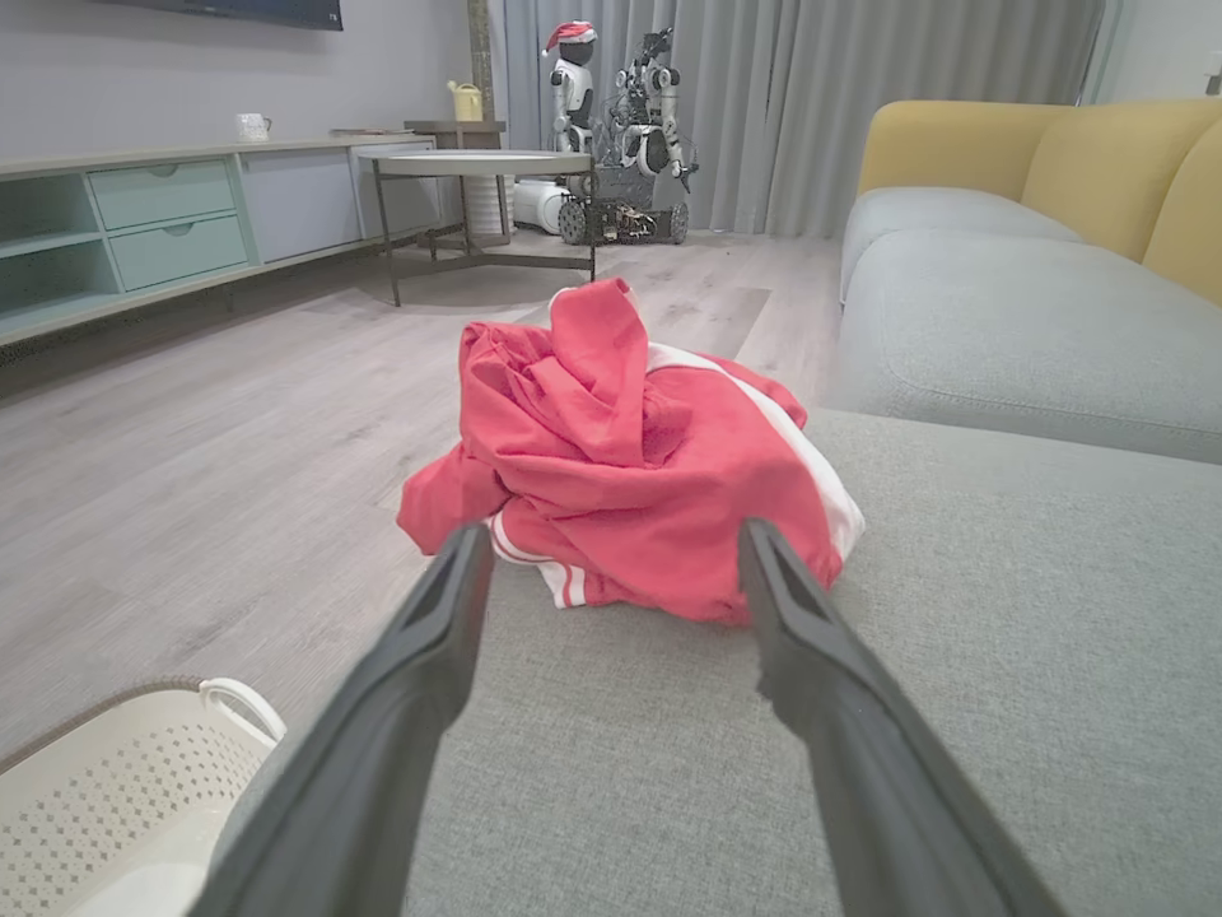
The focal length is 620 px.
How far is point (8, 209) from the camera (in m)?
1.487
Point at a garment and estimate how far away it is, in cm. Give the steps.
Location: (635, 443)
Endpoints: (462, 391), (849, 550)
Size in pixels = sqrt((849 - 462)**2 + (550 - 391)**2) = 418 px
Real size ~ 19.0 cm
Depth = focal length * real size / size in pixels = 620 * 19.0 / 418 = 28.2 cm
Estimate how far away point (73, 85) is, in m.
1.599
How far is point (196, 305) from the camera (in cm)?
213.8
